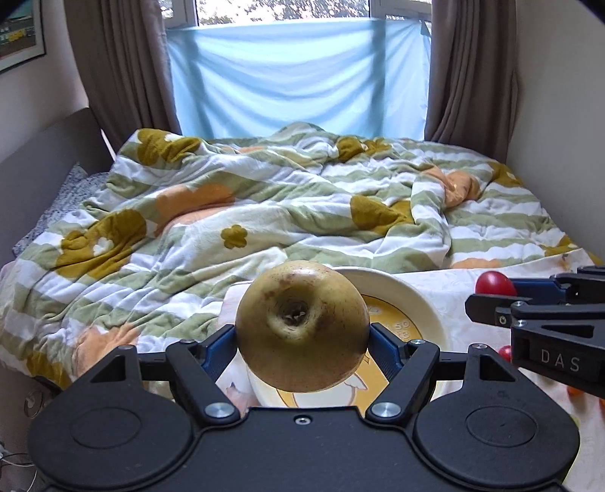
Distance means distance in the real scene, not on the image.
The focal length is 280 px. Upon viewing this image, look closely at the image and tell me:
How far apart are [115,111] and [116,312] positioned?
1.10 m

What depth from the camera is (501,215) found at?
72.6 centimetres

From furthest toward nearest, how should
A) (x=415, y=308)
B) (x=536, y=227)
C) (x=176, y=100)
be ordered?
(x=176, y=100) → (x=536, y=227) → (x=415, y=308)

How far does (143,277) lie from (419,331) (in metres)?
0.65

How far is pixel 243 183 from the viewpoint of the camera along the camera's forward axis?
0.80 metres

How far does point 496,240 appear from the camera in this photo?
2.124 feet

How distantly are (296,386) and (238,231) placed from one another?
58.5 cm

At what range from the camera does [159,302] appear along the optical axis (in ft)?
1.90

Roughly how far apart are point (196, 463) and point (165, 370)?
0.05 m

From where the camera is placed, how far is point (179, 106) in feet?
3.95

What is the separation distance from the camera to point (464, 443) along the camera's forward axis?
0.145 feet

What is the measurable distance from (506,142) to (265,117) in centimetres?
125.3

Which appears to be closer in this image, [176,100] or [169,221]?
[169,221]

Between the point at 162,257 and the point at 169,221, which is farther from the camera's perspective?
the point at 169,221

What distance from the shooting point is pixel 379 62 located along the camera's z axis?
3.559 feet

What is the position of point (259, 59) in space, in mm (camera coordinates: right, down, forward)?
(-207, -989, 1084)

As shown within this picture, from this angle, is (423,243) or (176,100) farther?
(176,100)

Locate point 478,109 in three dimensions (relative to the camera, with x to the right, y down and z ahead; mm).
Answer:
(873, -767, 1040)

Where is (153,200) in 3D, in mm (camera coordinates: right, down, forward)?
(-439, -190, 732)

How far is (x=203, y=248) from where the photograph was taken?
25.19 inches

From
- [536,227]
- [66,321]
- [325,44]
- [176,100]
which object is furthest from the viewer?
[176,100]

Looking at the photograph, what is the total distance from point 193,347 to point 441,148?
129.9 centimetres

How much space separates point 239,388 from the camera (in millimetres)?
255
